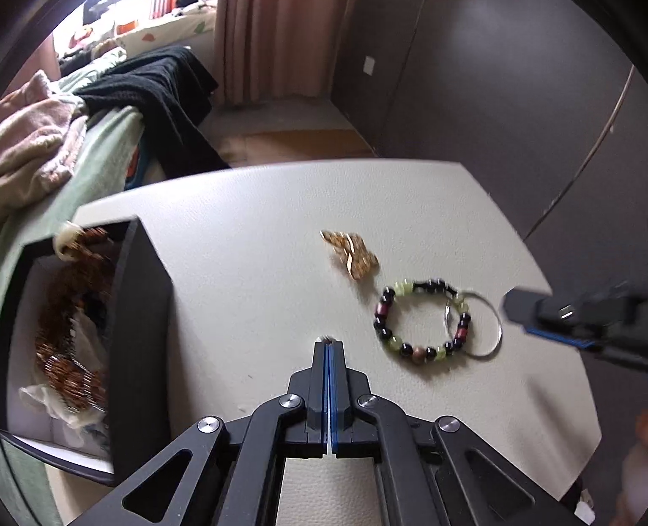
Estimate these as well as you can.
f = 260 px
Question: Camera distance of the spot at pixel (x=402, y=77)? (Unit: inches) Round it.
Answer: 31 in

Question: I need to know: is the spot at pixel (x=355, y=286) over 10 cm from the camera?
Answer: Yes

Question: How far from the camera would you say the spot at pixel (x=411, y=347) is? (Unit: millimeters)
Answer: 138 mm

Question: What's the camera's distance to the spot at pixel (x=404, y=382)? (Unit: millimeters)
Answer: 131 mm

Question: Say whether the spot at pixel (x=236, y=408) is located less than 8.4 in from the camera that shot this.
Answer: Yes

